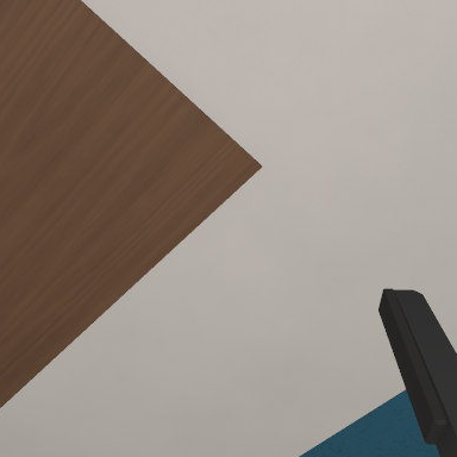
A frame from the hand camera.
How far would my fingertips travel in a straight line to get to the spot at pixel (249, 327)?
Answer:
I'd put it at 119 millimeters.
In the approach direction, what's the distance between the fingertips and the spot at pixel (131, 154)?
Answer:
Roughly 79 millimeters ahead of the tips.
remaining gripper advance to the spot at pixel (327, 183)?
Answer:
81 millimeters along the approach axis.
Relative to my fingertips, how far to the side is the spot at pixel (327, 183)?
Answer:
Probably 42 millimeters right.
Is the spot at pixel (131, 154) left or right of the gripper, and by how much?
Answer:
Estimate: 23 millimeters left.
